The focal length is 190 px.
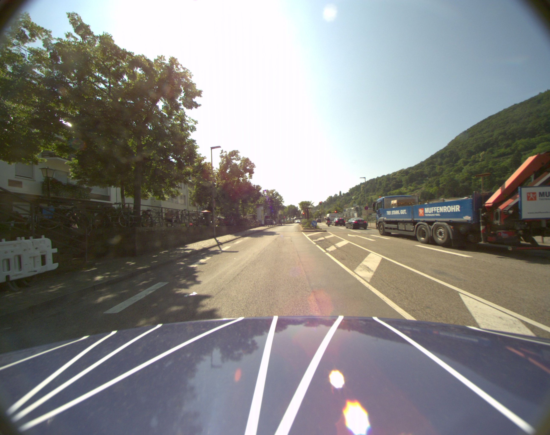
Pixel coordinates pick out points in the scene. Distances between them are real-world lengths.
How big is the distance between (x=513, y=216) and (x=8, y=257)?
13.3 m

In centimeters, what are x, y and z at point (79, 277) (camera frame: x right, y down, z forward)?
(-558, 165, 548)

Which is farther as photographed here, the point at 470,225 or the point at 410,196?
the point at 410,196

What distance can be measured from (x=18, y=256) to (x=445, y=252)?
544 inches

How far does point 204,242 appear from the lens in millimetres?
12834

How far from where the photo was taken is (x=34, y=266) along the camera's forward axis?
4.57 metres

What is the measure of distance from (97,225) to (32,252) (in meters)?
4.38

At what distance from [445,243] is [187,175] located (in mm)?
14491

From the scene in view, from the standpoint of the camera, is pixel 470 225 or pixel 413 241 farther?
pixel 413 241

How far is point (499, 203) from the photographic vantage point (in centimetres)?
638

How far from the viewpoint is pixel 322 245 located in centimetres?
1108

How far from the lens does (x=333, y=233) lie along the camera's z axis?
60.5 feet

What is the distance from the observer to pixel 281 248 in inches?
417

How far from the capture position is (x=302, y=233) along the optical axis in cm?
1882

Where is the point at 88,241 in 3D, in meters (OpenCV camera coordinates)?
(-7.35, 0.86, 7.57)

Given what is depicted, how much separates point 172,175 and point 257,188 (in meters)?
13.8

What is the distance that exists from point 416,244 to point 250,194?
55.7 feet

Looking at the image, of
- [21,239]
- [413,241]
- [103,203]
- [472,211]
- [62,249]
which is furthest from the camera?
[103,203]

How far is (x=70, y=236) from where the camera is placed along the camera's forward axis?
5824 millimetres

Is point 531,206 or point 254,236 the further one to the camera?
point 254,236

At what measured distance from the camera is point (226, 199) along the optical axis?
75.6ft

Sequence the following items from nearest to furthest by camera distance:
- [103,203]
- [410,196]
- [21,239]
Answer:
[21,239], [410,196], [103,203]

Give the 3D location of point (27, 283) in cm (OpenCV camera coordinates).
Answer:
(-565, 145, 438)
